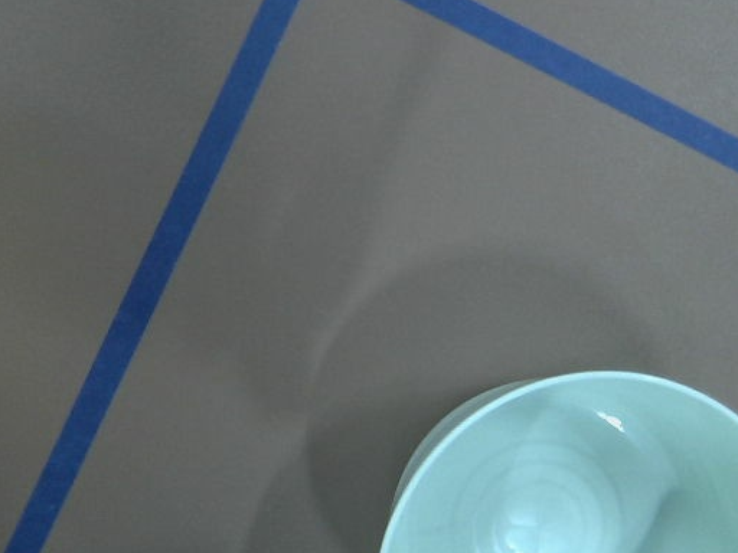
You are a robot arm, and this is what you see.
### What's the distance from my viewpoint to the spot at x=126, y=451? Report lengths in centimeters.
20.5

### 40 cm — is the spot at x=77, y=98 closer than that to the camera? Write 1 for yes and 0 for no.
1

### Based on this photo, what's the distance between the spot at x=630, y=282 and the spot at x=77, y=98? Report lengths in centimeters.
18.3

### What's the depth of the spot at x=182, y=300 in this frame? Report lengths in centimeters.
20.4

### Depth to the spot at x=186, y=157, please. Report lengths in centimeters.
20.2

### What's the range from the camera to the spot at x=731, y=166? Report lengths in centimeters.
22.2

